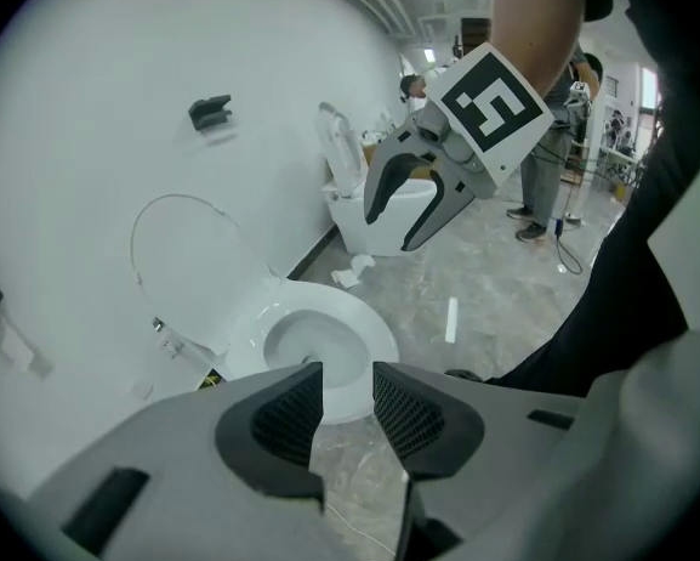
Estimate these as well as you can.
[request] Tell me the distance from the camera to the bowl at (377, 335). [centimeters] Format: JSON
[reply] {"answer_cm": 44.0}
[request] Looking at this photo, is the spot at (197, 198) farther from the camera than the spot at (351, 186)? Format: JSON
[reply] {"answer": false}
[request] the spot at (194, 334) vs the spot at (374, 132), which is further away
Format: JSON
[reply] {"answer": "spot at (374, 132)"}
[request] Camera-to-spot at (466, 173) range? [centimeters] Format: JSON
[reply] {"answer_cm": 13.8}
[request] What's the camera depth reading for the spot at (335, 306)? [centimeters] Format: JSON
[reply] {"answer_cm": 52.1}
